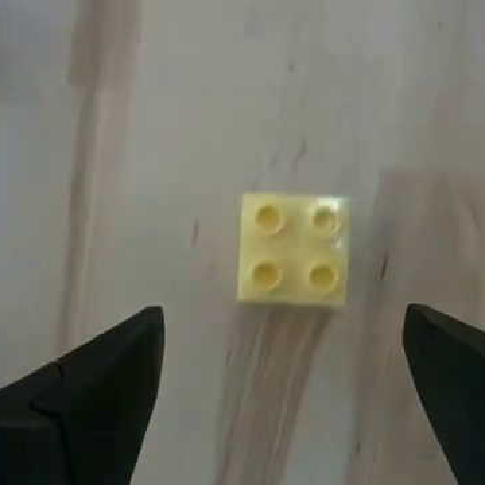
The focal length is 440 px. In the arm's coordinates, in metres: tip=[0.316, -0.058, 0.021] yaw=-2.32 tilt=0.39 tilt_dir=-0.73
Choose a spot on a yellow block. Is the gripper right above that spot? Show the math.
Yellow block: pixel (293, 249)
Going straight down, the gripper lands at: (279, 308)
Error right in the picture ≈ 0.003 m
Error up in the picture ≈ 0.019 m
Picture right, in the arm's axes = (cos(yaw), sin(yaw)) = (cos(-2.32), sin(-2.32)) = (-0.681, -0.732)
Picture up, in the arm's axes = (-sin(yaw), cos(yaw)) = (0.732, -0.681)
Move = error right × picture right + error up × picture up = 0.003 × (-0.681, -0.732) + 0.019 × (0.732, -0.681) = (0.012, -0.015) m
Goal = tip + move = (0.316, -0.058) + (0.012, -0.015) = (0.328, -0.073) m
Distance to move = √(0.012² + (-0.015)²) = 0.019 m
Lined up (within 0.02 m)? 0.019 < 0.02, so yes
